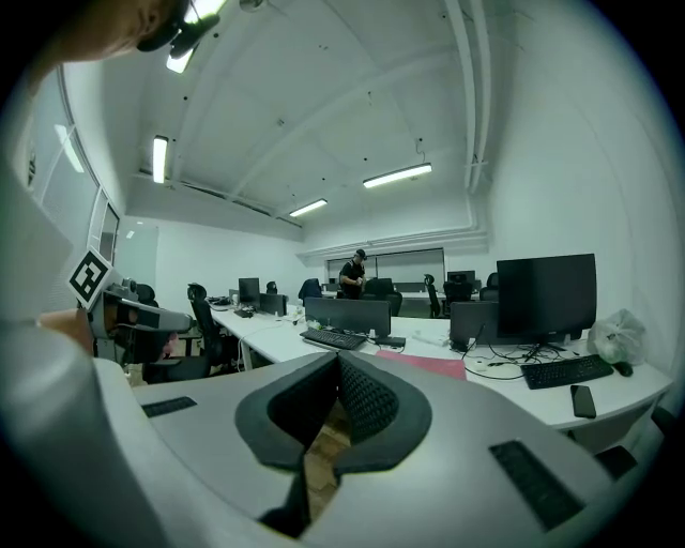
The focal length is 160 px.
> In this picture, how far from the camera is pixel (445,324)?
1.14 m
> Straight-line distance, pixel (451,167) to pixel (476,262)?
2.05 m
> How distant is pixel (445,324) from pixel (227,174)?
4.59 m
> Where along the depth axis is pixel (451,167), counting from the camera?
2.56 m
